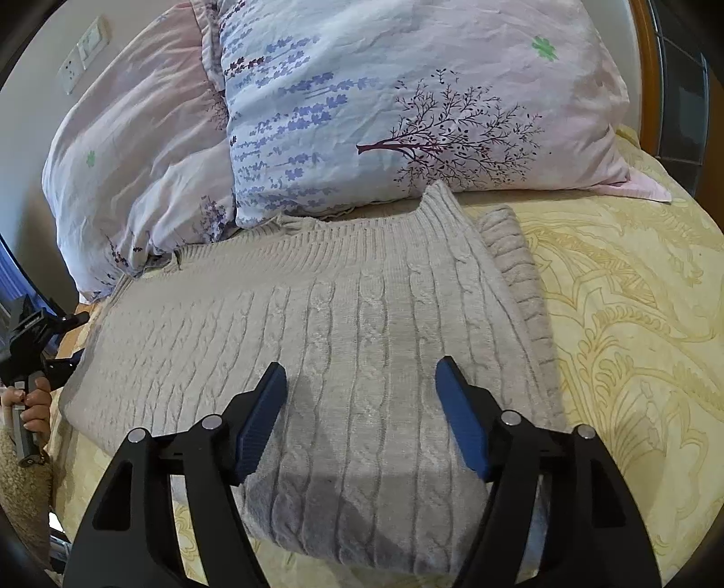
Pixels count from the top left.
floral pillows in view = YES.
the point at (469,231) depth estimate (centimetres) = 16.4
